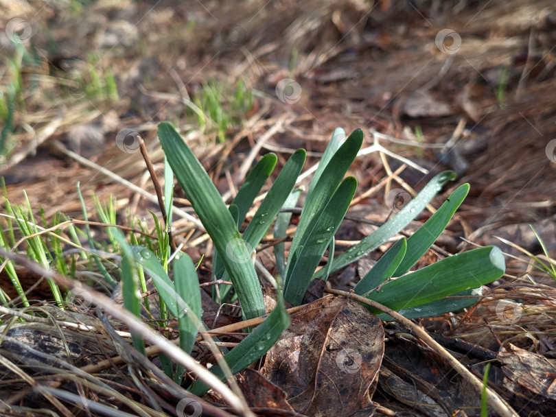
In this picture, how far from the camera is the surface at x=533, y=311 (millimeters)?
Roughly 369 mm.

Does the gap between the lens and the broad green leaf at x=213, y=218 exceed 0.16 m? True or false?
True.

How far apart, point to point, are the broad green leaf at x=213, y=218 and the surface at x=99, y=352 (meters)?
Roughly 0.094 m.

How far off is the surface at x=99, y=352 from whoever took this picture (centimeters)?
Roughly 32.6 cm.

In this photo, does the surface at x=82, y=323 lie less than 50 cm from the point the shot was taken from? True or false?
True.

